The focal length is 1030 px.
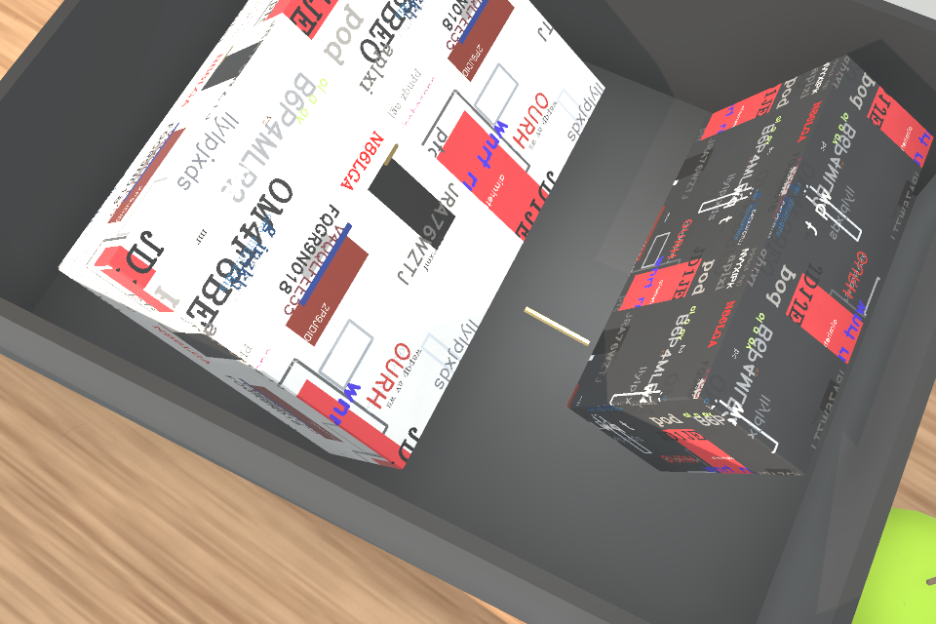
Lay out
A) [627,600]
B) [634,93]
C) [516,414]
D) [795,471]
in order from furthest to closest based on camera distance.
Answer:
[634,93], [516,414], [627,600], [795,471]

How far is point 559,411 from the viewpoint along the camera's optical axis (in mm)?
507

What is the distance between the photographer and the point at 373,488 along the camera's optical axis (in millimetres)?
375

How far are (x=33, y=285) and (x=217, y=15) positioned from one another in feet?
0.590

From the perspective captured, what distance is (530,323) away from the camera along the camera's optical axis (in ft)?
1.723

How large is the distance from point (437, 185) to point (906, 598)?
0.855 feet

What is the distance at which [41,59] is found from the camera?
1.480 ft

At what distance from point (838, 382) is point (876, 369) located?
0.049 metres

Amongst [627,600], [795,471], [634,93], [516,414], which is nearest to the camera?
[795,471]

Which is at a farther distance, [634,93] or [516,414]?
[634,93]

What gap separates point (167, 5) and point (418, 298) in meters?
0.211

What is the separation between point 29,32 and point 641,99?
35.6cm

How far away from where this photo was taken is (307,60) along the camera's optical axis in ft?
1.378

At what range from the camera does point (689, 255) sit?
1.519 ft

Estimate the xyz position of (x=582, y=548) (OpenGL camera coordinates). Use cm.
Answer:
(5.4, -11.1, -48.2)

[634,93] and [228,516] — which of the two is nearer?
[228,516]

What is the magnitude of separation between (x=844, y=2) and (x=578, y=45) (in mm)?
158

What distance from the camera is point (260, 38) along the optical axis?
0.412 metres

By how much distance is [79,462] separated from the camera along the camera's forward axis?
0.501 meters

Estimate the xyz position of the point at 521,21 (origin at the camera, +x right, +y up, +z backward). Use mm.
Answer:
(25, 139, -490)

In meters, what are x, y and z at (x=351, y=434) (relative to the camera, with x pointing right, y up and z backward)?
(-0.049, -0.052, -0.434)

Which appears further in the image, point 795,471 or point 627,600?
point 627,600

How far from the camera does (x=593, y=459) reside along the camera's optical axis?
0.498 metres
